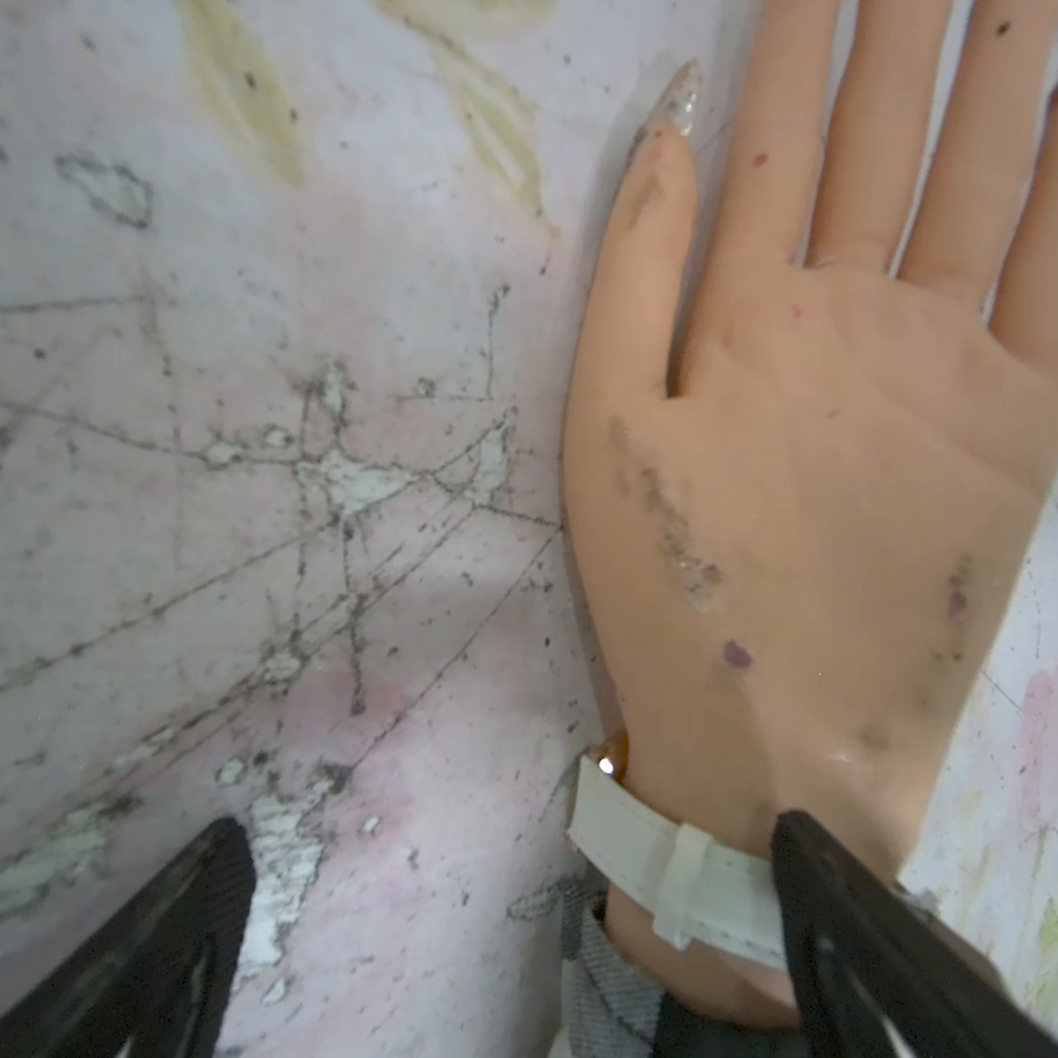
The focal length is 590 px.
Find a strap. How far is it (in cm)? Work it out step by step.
Location: (701, 887)
Edges: (653, 915), (702, 831)
Span in pixels = sqrt((702 - 653)^2 + (915 - 831)^2) = 97 px
Actual span ≈ 1.7 cm
Distance from the camera = focal length * actual span / span in pixels = 590 * 1.7 / 97 = 10.3 cm
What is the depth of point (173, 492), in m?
0.086
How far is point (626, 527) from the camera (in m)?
0.109
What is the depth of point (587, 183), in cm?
11.5
